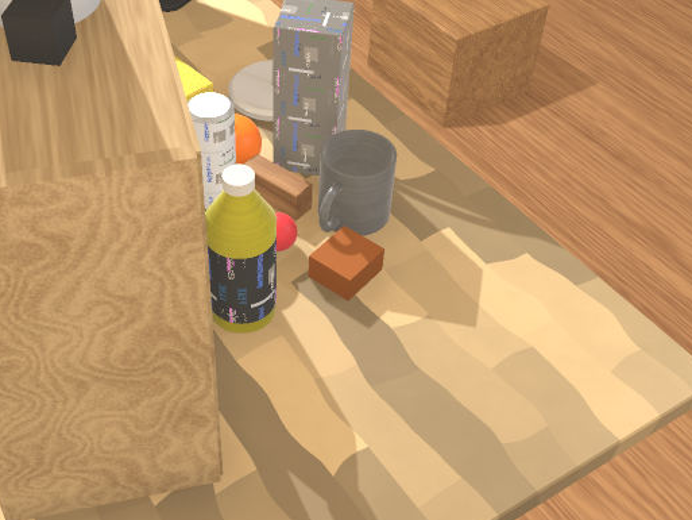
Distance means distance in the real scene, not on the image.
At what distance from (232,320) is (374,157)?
10.46 inches

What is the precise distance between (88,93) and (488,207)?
0.60 m

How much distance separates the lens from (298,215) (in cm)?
107.9

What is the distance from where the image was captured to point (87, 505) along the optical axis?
813 millimetres

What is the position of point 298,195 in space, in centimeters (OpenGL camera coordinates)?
(-5.3, 7.2, -105.6)

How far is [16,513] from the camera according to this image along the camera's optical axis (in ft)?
2.60

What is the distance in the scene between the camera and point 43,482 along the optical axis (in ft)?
2.53

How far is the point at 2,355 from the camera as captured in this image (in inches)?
25.55

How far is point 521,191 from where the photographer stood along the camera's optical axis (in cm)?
257.1

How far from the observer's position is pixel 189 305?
667 millimetres

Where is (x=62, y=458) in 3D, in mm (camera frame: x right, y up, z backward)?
(-230, -162, -755)

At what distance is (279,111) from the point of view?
1078mm

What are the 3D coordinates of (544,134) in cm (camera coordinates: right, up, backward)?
(55.7, 35.5, -274.5)

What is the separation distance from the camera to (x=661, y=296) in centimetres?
233.4
